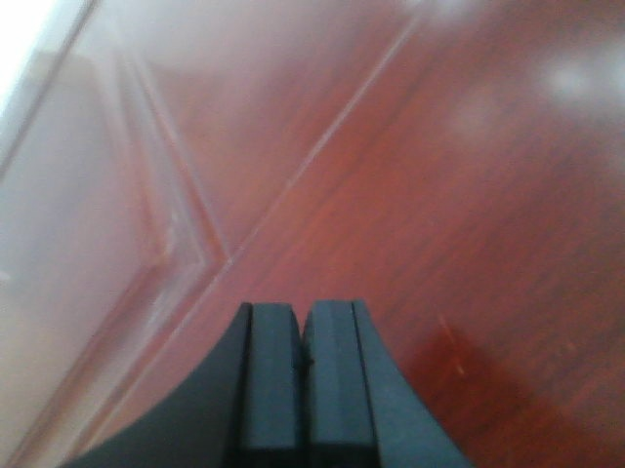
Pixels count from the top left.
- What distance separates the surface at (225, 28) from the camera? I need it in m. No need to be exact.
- approximately 0.24 metres
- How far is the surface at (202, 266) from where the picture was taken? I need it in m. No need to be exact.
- approximately 0.21 metres
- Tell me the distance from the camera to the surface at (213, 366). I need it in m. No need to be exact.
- approximately 0.09 metres
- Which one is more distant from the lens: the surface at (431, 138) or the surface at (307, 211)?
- the surface at (307, 211)
